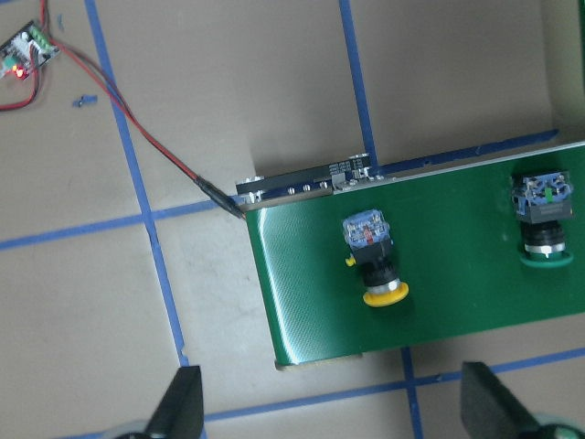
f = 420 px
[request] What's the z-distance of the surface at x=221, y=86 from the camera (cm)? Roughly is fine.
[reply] 42 centimetres.
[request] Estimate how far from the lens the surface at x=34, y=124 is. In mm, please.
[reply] 431 millimetres.
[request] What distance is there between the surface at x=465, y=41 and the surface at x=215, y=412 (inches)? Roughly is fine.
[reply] 19 inches.
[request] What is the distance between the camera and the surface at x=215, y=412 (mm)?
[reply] 478 millimetres.
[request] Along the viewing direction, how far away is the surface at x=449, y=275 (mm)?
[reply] 376 millimetres.
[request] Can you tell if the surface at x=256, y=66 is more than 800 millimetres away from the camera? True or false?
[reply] False.
